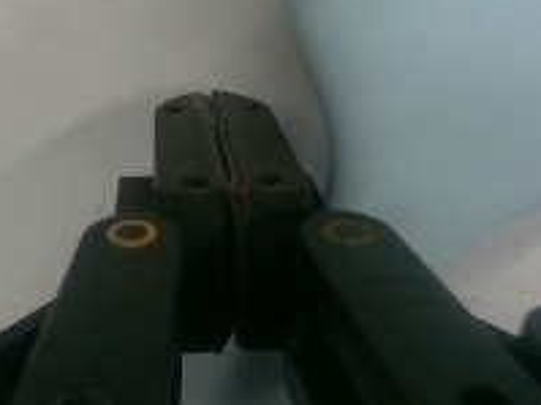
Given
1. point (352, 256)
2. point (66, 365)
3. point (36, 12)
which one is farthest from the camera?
point (36, 12)

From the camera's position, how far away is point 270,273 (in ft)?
0.278

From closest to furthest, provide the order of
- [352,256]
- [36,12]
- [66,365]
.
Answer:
[66,365]
[352,256]
[36,12]

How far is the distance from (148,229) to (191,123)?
0.080 ft

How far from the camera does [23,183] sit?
0.108 m

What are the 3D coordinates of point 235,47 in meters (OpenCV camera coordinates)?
(-0.007, -0.029, 0.109)

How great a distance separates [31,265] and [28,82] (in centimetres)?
3.5

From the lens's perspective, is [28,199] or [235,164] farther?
[28,199]

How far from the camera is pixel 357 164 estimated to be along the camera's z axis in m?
0.099

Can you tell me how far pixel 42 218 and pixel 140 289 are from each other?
0.053m

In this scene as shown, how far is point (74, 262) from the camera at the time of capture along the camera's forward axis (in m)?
0.069

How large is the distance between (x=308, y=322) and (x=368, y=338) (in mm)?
18

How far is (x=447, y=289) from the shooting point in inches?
2.80

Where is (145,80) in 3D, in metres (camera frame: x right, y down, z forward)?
(-0.023, -0.023, 0.108)

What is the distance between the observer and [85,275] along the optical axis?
67 millimetres

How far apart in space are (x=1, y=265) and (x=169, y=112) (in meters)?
0.045

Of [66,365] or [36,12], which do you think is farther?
[36,12]

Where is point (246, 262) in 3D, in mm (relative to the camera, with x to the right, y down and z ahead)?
(-4, 8, 83)

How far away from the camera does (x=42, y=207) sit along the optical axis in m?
0.109

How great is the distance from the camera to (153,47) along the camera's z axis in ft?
0.351

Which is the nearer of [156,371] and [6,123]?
[156,371]

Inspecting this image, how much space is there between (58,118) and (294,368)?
0.062 m

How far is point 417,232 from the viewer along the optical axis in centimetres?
10.4
